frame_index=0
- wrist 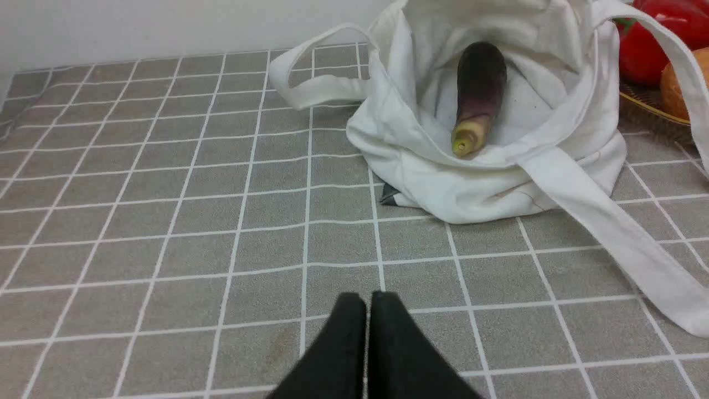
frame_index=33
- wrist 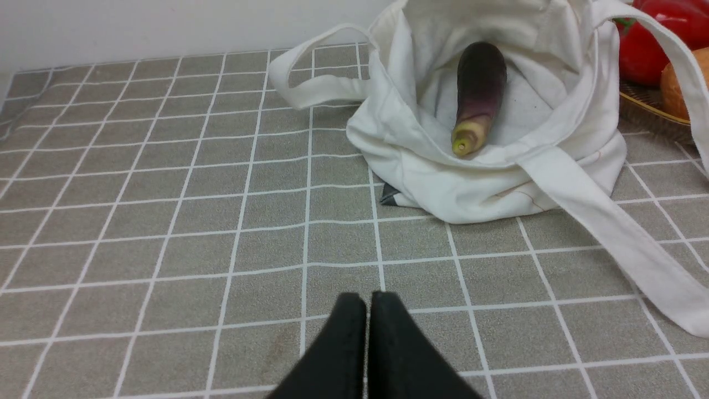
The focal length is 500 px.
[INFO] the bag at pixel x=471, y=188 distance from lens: 31.1 cm
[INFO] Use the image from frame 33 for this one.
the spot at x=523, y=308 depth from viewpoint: 27.8 cm
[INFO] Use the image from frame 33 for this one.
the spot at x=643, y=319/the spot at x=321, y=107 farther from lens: the spot at x=321, y=107
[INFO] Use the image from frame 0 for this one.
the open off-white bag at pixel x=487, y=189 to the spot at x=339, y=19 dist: 29.9 cm
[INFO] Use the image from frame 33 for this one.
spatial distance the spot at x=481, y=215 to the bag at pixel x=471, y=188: 1.8 cm
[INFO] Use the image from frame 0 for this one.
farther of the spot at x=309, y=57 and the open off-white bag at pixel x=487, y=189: the spot at x=309, y=57
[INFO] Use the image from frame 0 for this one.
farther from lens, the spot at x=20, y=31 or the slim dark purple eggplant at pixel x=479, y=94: the spot at x=20, y=31
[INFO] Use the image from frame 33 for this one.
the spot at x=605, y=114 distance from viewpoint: 33.3 cm
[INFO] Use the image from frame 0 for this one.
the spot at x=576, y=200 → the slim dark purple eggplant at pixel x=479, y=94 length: 14.2 cm
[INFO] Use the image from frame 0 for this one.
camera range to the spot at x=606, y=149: 33.5 cm
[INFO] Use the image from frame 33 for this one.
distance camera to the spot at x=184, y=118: 44.0 cm
